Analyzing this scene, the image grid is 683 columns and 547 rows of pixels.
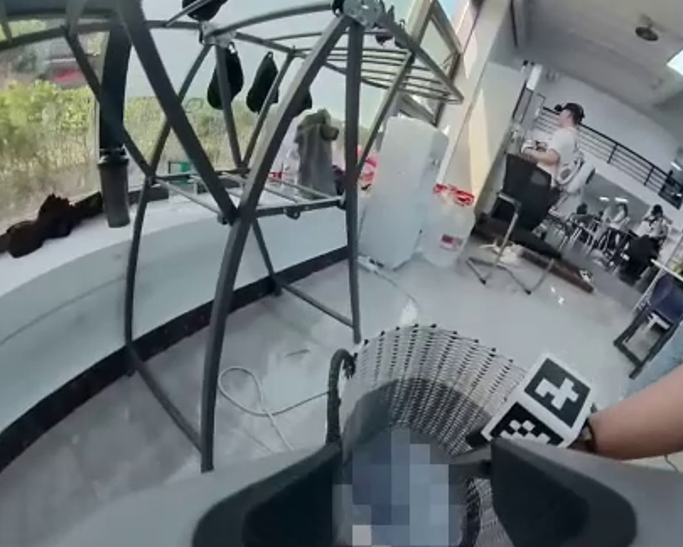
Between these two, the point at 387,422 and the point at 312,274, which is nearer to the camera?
the point at 387,422

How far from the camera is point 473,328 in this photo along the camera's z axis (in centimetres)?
113.2

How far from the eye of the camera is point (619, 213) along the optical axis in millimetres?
3799

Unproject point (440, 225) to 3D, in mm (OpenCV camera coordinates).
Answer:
(665, -348, 1661)

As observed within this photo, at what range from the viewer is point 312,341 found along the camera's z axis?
0.914 meters

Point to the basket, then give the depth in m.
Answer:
(429,358), 0.471 m

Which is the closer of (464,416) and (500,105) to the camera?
(464,416)

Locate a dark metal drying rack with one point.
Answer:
(252, 80)

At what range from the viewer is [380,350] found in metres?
0.410

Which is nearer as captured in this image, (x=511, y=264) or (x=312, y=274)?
(x=312, y=274)

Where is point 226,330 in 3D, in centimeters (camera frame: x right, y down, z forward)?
(-41.8, 19.0, 90.5)

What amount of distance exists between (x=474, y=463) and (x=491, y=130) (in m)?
2.697

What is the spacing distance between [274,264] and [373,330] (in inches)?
19.58

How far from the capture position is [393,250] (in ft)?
4.826

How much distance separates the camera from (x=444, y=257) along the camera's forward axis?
171.9 cm

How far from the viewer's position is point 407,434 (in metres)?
0.504

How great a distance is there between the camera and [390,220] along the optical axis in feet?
4.679

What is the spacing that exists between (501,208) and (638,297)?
2951mm

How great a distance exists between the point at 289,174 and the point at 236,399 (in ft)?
3.014
